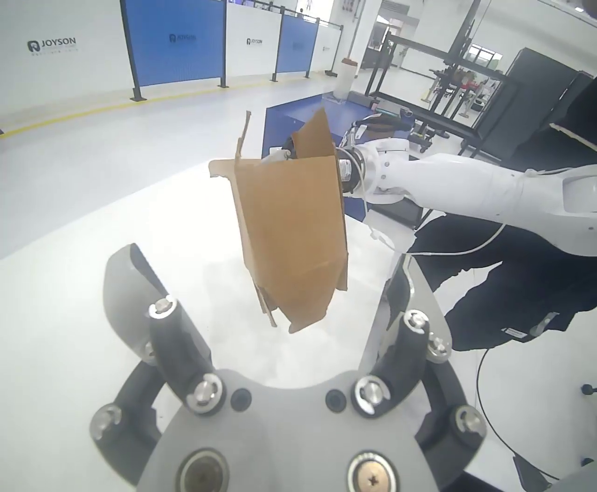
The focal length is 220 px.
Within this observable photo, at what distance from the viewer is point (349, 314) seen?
16.01 inches

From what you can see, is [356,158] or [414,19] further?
[414,19]

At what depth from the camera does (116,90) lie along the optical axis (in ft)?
7.638

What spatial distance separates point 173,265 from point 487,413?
1.527 m

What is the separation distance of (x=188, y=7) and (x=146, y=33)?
0.651 m

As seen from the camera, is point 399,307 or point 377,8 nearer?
point 399,307

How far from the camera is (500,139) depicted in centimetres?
253.2

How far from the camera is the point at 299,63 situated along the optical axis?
4.490 meters

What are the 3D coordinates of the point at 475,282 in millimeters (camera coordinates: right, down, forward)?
(1357, 264, 1579)

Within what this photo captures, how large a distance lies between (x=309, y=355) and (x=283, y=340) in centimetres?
4.6

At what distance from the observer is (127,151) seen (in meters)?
1.847

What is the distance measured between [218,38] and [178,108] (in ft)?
4.245

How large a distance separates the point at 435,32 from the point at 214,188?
690.4cm

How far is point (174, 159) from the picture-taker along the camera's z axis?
6.221 ft

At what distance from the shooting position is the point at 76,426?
233 millimetres

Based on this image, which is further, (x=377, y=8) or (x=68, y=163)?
(x=377, y=8)

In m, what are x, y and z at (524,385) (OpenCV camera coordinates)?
(1.307, 0.775, 1.111)

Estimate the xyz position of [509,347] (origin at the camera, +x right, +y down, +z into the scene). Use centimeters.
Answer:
(133.8, 62.3, 126.6)

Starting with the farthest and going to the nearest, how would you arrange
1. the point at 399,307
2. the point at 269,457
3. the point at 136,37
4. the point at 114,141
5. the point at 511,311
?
the point at 136,37
the point at 114,141
the point at 511,311
the point at 399,307
the point at 269,457

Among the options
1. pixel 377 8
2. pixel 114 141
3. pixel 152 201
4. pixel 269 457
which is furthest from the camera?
pixel 377 8

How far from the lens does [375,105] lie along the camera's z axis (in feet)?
3.264

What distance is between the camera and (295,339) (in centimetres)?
35.5

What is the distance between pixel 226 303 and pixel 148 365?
0.309 metres
